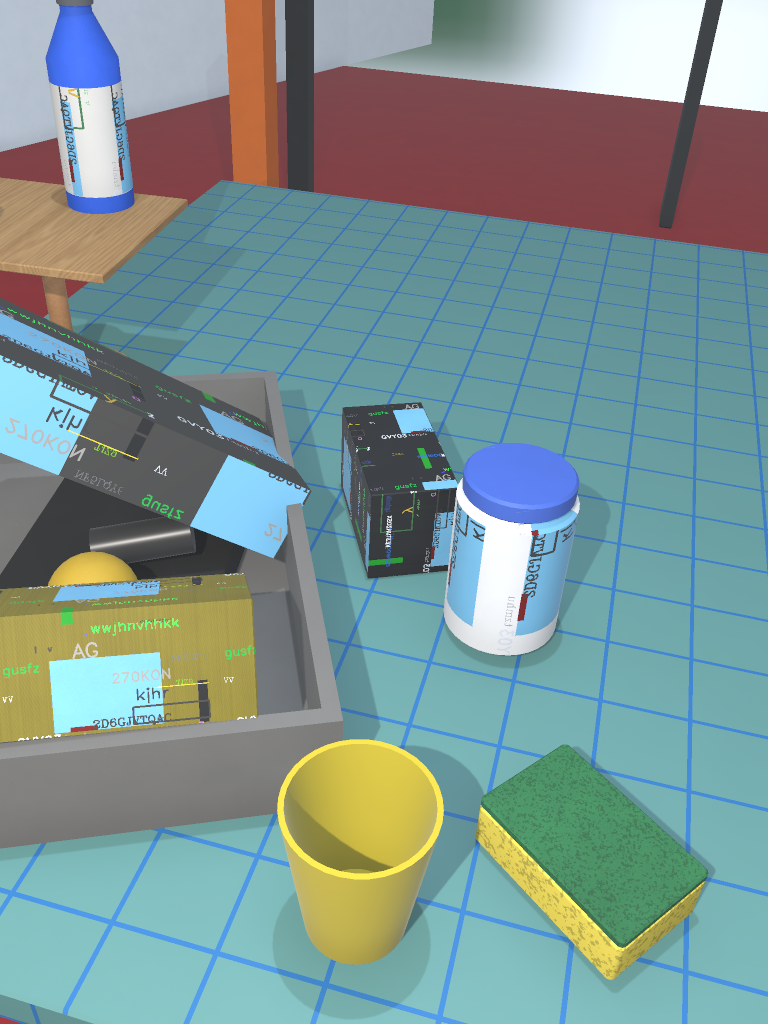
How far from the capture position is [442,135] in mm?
3825

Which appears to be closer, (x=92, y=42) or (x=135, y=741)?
(x=135, y=741)

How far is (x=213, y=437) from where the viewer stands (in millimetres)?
679

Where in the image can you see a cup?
[358, 832]

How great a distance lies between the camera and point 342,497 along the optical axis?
32.53 inches

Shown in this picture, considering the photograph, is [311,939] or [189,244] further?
[189,244]

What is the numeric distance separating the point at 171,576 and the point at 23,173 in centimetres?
301.5

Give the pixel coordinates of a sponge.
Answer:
(589, 858)

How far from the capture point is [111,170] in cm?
86.8

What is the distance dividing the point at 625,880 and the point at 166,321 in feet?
2.605

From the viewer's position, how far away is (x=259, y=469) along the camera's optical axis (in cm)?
67.0

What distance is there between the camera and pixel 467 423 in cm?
93.2

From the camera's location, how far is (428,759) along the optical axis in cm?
60.7

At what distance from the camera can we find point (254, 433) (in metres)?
0.763

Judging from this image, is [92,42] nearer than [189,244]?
Yes

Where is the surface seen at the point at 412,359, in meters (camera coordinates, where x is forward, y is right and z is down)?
(1.032, 0.030, -0.163)

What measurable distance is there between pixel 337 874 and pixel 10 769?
19.2 centimetres

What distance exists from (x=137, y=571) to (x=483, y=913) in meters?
0.334

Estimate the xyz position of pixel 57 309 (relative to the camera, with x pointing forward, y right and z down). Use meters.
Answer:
(0.906, -0.306, -0.190)
